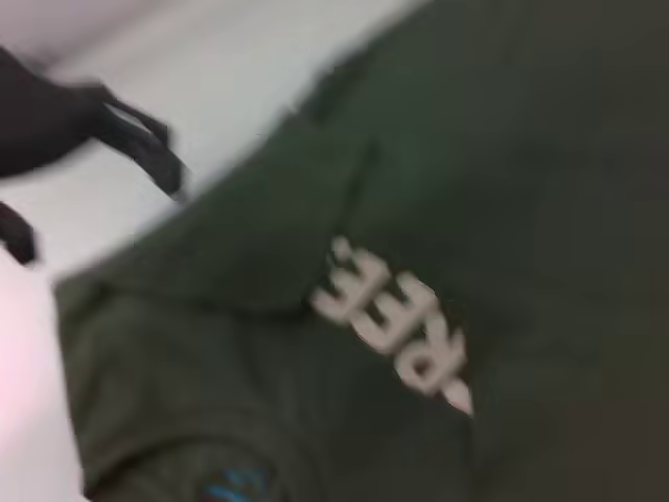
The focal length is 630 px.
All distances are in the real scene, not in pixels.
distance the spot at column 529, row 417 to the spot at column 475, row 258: 0.121 meters
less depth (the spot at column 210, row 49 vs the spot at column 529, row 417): the spot at column 529, row 417
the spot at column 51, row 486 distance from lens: 0.417 meters
